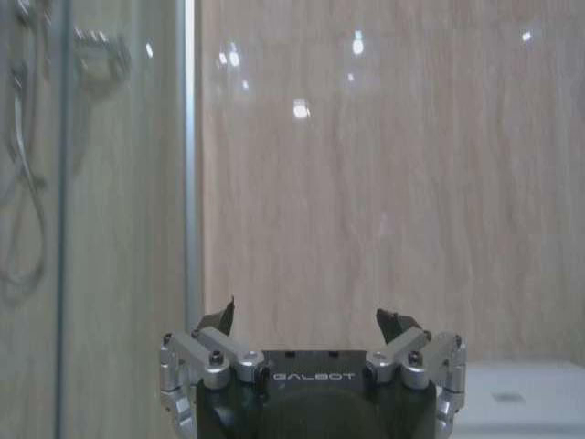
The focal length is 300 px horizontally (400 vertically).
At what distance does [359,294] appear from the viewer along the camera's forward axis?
0.741m

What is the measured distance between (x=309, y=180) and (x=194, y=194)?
29.7cm

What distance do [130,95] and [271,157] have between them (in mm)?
409

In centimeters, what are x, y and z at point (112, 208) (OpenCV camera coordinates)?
(-48.1, -3.9, 78.2)

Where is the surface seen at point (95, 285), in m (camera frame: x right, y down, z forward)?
(-0.507, 0.111, 0.753)

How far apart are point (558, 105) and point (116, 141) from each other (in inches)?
45.42

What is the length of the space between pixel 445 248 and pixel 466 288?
86 millimetres

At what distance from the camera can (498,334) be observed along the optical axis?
2.291 ft

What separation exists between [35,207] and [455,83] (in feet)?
3.770

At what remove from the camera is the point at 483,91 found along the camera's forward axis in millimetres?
768

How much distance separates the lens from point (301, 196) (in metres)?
0.787

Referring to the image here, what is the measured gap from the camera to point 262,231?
78.8 centimetres

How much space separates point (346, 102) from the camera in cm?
80.4

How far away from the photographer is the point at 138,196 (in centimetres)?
77.8

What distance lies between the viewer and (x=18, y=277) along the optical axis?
78.1cm

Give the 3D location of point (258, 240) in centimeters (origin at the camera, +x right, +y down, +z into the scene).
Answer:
(-9.7, 2.7, 78.7)

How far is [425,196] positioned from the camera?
75.1cm

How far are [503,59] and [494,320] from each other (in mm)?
508
